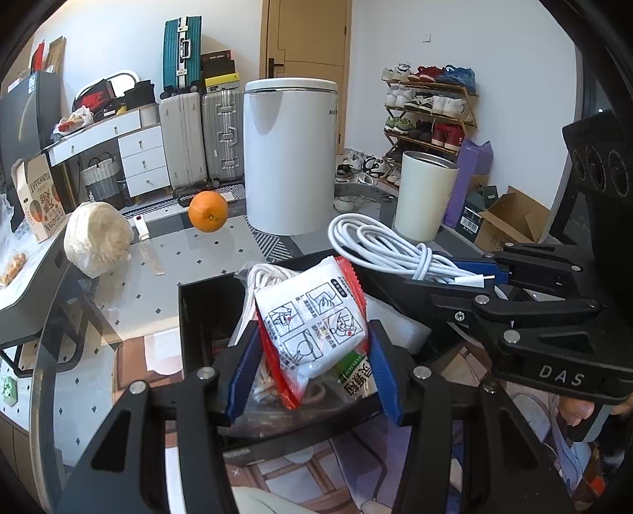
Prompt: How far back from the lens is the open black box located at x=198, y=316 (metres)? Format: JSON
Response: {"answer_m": 0.166}

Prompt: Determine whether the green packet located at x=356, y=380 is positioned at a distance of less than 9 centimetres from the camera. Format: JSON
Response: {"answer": false}

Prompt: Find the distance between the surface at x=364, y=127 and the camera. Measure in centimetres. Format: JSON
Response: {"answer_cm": 212.7}

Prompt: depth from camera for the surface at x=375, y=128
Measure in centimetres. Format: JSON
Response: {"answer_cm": 200.1}

